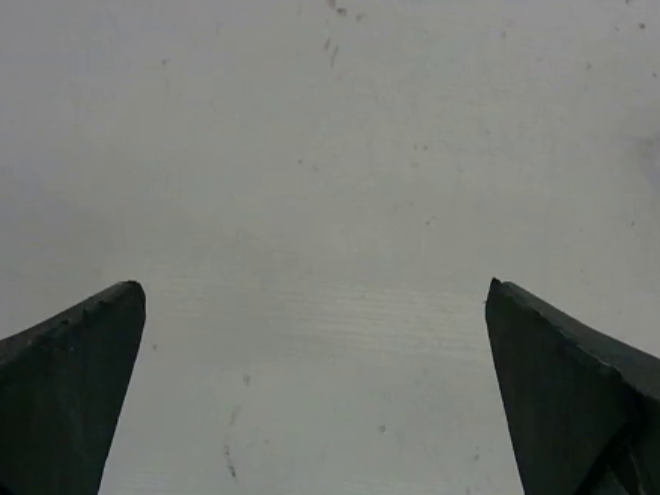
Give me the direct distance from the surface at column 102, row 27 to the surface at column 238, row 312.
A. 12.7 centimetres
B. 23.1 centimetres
B
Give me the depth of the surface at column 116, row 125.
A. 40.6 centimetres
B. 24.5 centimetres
A
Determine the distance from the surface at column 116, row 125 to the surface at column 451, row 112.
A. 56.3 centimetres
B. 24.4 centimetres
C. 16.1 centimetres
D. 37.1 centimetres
B
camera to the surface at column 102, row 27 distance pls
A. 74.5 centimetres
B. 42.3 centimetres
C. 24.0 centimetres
B
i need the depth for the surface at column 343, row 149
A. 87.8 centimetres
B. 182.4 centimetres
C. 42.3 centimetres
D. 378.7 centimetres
C
